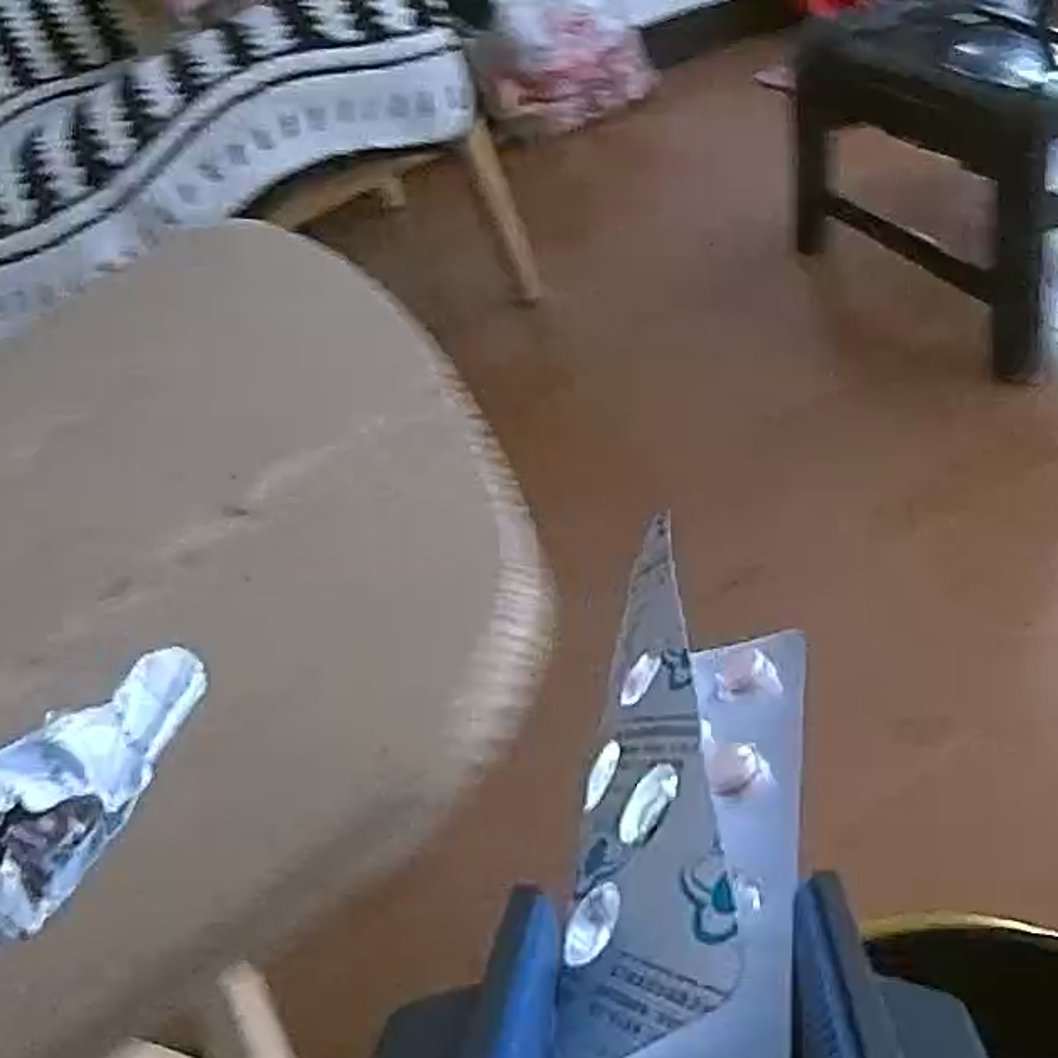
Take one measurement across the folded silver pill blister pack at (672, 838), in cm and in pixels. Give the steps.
Actual size ~ 2.7 cm
Edges: (577, 828), (796, 851)
Size in the image = sqrt((796 - 577)**2 + (851 - 828)**2) = 220 px
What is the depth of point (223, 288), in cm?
45.9
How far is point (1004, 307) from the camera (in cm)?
91.8
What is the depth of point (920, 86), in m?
0.890
